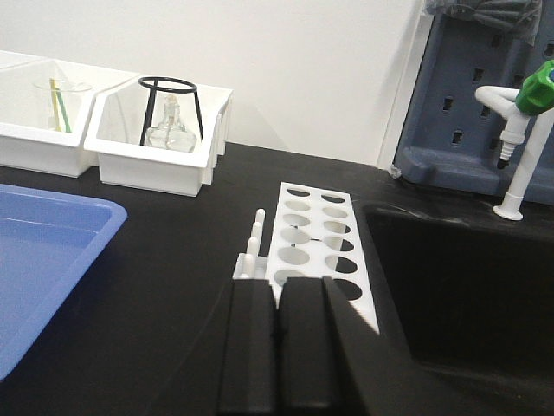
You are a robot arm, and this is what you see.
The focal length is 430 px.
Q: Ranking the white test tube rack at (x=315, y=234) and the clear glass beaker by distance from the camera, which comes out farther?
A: The clear glass beaker.
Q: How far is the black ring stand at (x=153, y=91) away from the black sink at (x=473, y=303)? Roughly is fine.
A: 58 cm.
